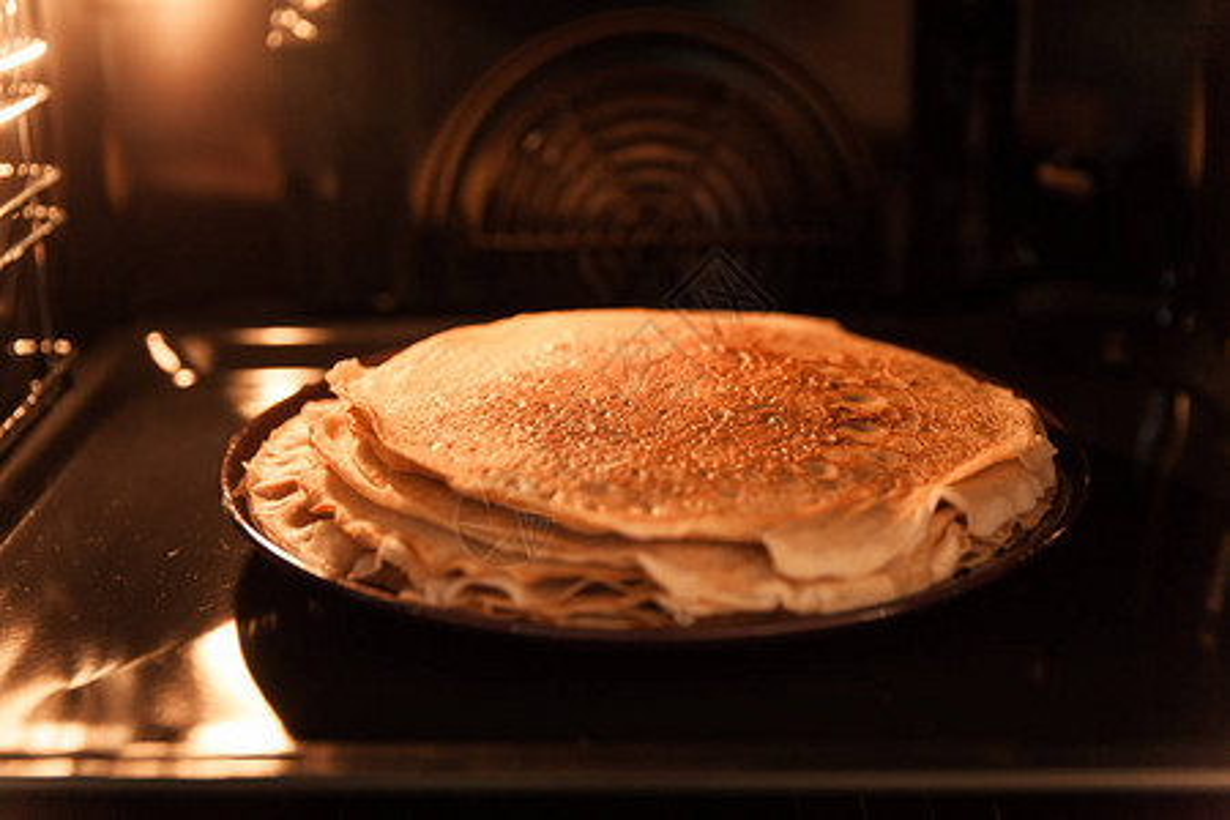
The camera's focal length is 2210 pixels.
**Camera-to-browned top pancake at (681,419) range? Give it in mm.**
691

**What's the biggest dimension of the browned top pancake at (681,419)? Give it in mm.**
221

